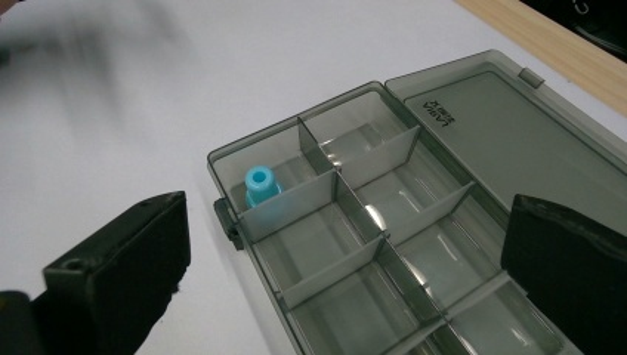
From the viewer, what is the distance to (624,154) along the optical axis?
9.12 inches

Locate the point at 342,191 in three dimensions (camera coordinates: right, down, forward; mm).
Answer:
(18, 9, 200)

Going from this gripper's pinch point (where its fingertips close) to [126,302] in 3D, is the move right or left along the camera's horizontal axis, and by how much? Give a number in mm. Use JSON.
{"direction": "left", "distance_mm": 45}

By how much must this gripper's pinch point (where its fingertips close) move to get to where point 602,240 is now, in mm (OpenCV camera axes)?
(48, 6, -50)

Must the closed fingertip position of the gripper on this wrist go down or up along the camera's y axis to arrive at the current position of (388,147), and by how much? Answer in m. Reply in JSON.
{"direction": "up", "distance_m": 0.026}

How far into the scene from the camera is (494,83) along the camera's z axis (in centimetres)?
27.4

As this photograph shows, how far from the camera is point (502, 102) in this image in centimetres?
26.3

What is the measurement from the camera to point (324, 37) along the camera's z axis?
12.72 inches

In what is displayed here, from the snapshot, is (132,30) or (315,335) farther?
(132,30)

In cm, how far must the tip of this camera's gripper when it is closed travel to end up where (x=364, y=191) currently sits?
12.0

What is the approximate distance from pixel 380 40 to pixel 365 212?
21.0cm

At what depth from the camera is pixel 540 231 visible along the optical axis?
0.074 meters

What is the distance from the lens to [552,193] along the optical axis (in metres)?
0.221

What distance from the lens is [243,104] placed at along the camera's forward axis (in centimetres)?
27.9

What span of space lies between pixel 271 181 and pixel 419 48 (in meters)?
0.214

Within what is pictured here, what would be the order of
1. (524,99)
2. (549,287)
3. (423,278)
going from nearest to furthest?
(549,287) → (423,278) → (524,99)

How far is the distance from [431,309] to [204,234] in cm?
14.7

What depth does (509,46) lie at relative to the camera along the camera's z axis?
309 millimetres

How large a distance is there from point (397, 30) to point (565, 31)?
19.0 cm

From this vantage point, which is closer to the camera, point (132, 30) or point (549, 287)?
point (549, 287)

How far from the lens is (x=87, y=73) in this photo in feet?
1.006

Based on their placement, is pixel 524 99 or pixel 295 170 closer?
pixel 295 170

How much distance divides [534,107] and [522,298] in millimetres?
158

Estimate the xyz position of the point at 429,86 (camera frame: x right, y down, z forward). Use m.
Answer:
(0.094, -0.073, 0.258)

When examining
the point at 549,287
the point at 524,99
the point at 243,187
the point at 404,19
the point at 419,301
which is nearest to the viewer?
the point at 549,287

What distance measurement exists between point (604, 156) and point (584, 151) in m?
0.012

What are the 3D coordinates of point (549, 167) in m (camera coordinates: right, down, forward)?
(0.171, -0.007, 0.231)
